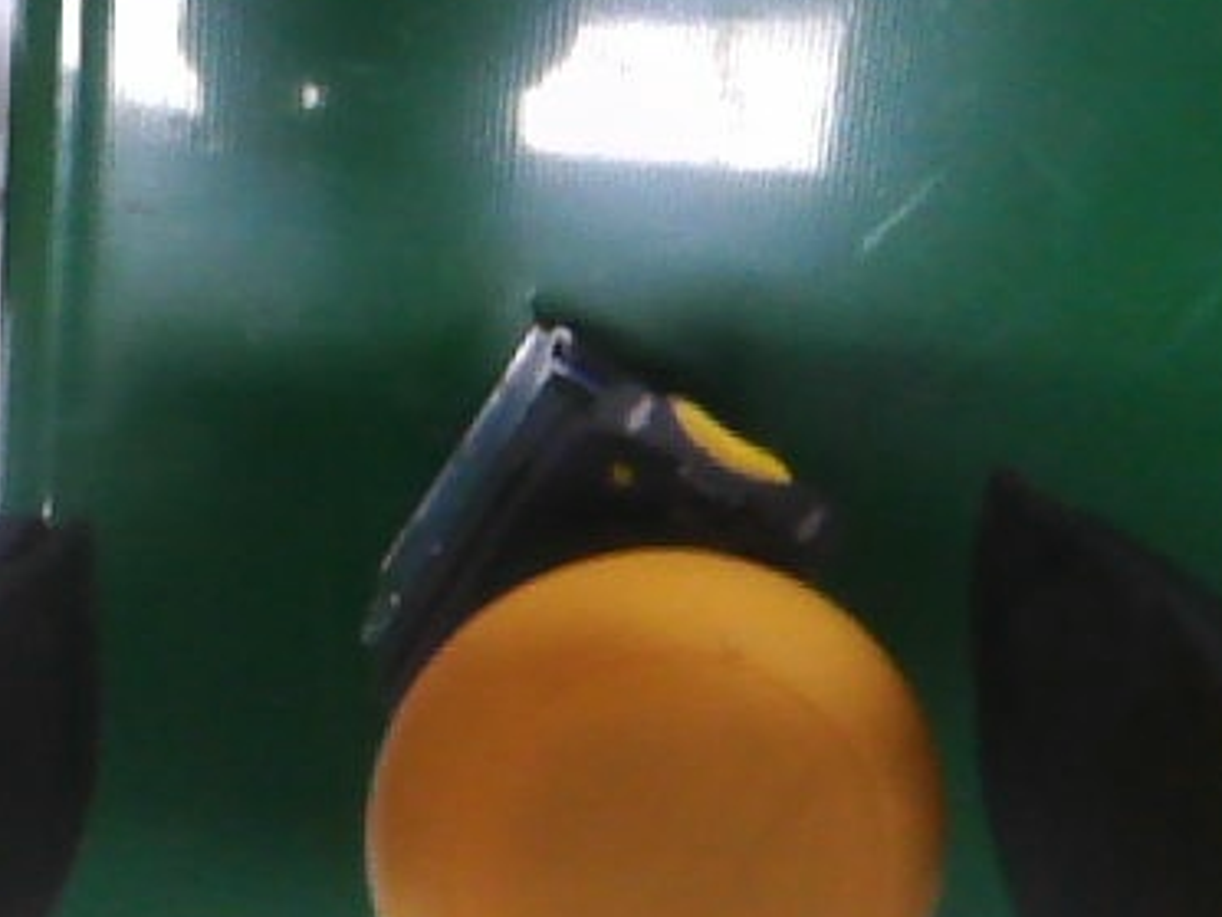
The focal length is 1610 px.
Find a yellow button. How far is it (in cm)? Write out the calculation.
Position in the image: (655, 813)
Edge pixels: (369, 826), (941, 826)
Apparent size = 941 - 369 = 572 px
Real size ≈ 4.1 cm
Distance = focal length · real size / apparent size = 1610 · 4.1 / 572 = 11.5 cm
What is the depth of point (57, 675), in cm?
11.0
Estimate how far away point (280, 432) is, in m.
0.177
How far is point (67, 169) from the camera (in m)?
0.172
